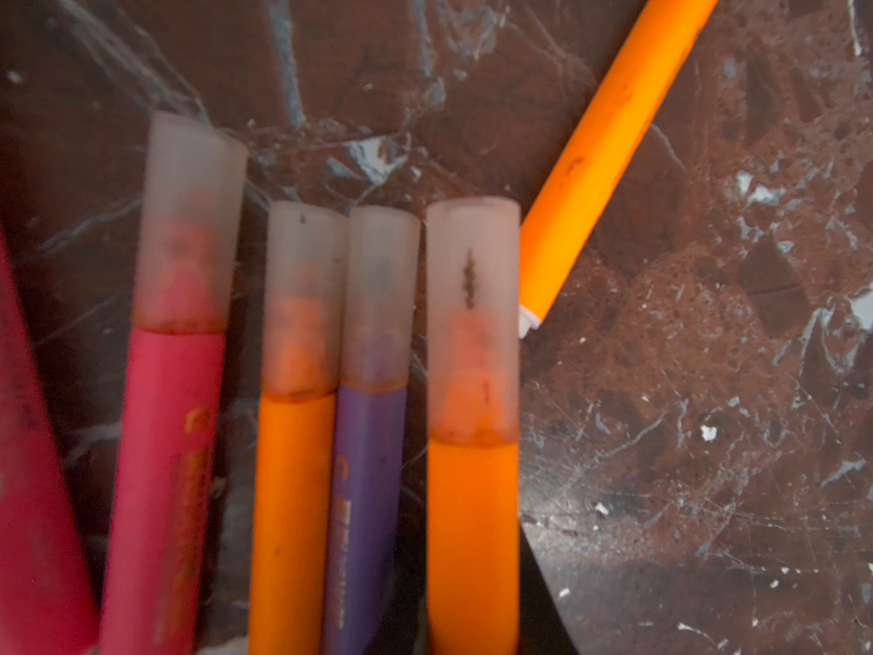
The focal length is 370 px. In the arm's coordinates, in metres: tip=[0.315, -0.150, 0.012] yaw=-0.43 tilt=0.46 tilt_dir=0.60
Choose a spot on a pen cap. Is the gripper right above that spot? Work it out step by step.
Pen cap: pixel (197, 162)
Going straight down, the gripper lands at: (465, 524)
Error right in the image ~ -0.054 m
Error up in the image ~ 0.081 m
Image right, in the arm's axes = (cos(yaw), sin(yaw)) = (cos(-0.43), sin(-0.43)) = (0.909, -0.417)
Image up, in the arm's axes = (-sin(yaw), cos(yaw)) = (0.417, 0.909)
Move = error right * image right + error up * image up = -0.054 * (0.909, -0.417) + 0.081 * (0.417, 0.909) = (-0.015, 0.096) m
New position = tip + move = (0.315, -0.150) + (-0.015, 0.096) = (0.300, -0.054) m
Distance to move = sqrt((-0.015)**2 + 0.096**2) = 0.097 m
Lined up (within 0.02 m)? 0.097 >= 0.02, so no
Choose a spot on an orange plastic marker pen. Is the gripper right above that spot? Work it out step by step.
Orange plastic marker pen: pixel (575, 194)
Going straight down, the gripper lands at: (465, 524)
Error right in the image ~ 0.023 m
Error up in the image ~ 0.079 m
Image right, in the arm's axes = (cos(yaw), sin(yaw)) = (cos(-0.43), sin(-0.43)) = (0.909, -0.417)
Image up, in the arm's axes = (-sin(yaw), cos(yaw)) = (0.417, 0.909)
Move = error right * image right + error up * image up = 0.023 * (0.909, -0.417) + 0.079 * (0.417, 0.909) = (0.054, 0.062) m
New position = tip + move = (0.315, -0.150) + (0.054, 0.062) = (0.369, -0.088) m
Distance to move = sqrt(0.054**2 + 0.062**2) = 0.082 m
Lined up (within 0.02 m)? 0.082 >= 0.02, so no
